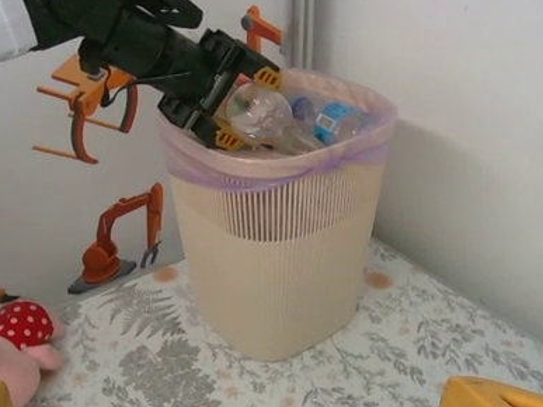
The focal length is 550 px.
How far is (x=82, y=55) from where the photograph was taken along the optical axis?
0.468 metres

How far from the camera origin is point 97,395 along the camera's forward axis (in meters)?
0.663

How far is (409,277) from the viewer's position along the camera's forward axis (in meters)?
0.869

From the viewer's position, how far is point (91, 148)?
807 millimetres

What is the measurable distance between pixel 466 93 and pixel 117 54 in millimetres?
515

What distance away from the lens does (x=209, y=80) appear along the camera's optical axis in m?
0.523

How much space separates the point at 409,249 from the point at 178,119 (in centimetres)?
55.0

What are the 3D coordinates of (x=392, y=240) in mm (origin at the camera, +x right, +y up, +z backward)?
(209, -65, -989)

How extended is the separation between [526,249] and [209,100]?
0.505m

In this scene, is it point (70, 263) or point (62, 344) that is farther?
point (70, 263)

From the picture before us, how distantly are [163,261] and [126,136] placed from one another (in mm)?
259

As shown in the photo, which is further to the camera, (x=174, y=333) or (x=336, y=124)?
(x=174, y=333)

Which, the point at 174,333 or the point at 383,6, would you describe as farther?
the point at 383,6

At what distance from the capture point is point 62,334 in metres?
0.749

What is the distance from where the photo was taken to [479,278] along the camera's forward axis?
2.827 feet

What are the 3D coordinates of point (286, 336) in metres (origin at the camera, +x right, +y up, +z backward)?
(0.018, -0.166, -0.696)

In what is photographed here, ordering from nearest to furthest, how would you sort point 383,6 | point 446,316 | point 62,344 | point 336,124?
point 336,124 → point 62,344 → point 446,316 → point 383,6

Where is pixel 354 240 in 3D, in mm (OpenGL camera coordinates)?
(98, -45, -676)

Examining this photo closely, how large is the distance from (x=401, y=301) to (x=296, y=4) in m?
0.498

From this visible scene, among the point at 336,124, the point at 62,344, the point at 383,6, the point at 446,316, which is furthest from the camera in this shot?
the point at 383,6

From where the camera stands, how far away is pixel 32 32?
15.48 inches

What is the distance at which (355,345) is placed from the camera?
744 millimetres

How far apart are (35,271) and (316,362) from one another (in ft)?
1.484
